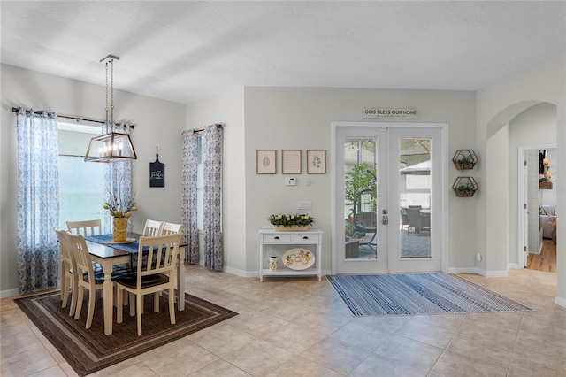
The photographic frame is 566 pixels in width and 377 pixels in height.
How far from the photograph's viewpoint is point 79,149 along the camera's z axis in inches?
184

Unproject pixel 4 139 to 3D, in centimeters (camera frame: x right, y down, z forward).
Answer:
(-347, -61, 394)

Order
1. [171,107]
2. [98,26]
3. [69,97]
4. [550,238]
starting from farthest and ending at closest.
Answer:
[550,238] → [171,107] → [69,97] → [98,26]

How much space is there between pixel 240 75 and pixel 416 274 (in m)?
3.94

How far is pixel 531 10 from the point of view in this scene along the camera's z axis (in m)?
2.74

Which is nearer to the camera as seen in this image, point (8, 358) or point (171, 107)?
point (8, 358)

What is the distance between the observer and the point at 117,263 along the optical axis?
2955 millimetres

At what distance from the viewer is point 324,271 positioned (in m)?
4.84

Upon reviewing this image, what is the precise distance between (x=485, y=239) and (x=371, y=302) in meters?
2.39

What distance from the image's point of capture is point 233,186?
16.5 ft

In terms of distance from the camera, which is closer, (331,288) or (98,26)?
(98,26)

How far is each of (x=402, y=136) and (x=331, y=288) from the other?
2.59 metres

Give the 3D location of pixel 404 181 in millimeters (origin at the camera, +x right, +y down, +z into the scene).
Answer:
(1915, -104, 4973)

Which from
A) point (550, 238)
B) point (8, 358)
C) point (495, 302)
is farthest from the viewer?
point (550, 238)

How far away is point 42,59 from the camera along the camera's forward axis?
3.84 m

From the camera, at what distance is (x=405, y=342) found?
2.78m

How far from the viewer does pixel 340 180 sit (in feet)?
16.1

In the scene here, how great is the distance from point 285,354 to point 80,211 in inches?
150

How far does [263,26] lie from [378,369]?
10.3 feet

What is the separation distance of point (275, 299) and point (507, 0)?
3700mm

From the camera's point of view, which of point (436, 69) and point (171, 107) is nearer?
point (436, 69)

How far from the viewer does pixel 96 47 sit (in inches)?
137

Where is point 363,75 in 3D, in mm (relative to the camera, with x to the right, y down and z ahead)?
(1097, -1545, 4328)
